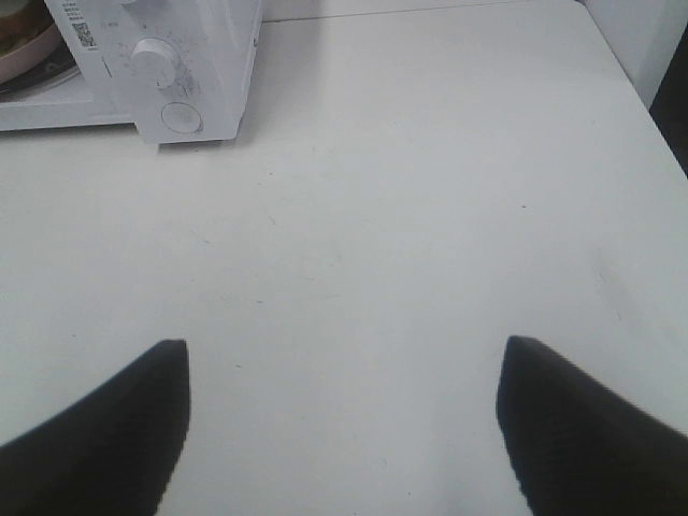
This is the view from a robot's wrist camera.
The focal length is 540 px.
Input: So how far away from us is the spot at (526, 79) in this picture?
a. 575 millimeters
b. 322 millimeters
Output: a
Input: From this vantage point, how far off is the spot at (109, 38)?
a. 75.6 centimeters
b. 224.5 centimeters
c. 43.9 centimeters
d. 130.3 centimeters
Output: c
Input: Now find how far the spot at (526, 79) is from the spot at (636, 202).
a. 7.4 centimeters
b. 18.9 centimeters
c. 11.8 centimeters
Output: b
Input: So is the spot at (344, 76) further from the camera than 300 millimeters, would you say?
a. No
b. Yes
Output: b
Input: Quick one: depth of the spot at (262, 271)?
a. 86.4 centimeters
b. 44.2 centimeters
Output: b
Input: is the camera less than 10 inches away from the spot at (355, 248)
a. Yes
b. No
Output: b
